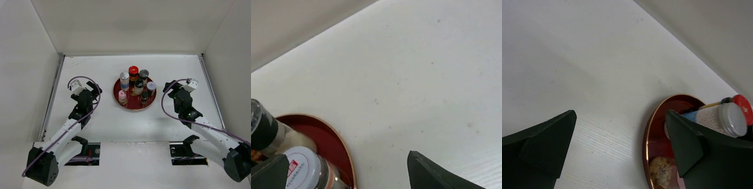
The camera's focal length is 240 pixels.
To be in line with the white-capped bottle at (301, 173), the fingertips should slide 53 millimeters to the left.
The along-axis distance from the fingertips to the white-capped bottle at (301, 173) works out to 52 millimeters.
